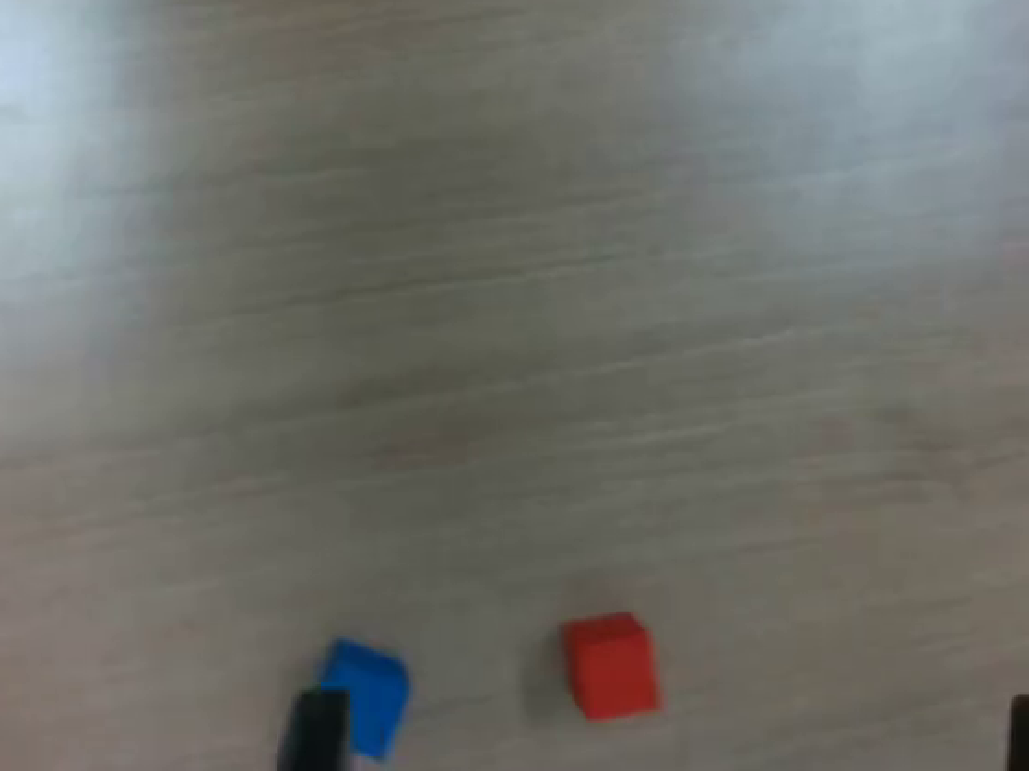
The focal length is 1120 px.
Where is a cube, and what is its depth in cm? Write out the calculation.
Pixel: (609, 650)
Opposite edges: (603, 617), (619, 715)
Apparent size = √((619 − 603)² + (715 − 617)²) = 99 px
Actual size ≈ 3.2 cm
Depth = focal length × actual size / apparent size = 1120 × 3.2 / 99 = 36.2 cm
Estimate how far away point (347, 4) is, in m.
0.381
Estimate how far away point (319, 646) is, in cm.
38.6
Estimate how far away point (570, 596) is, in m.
0.397
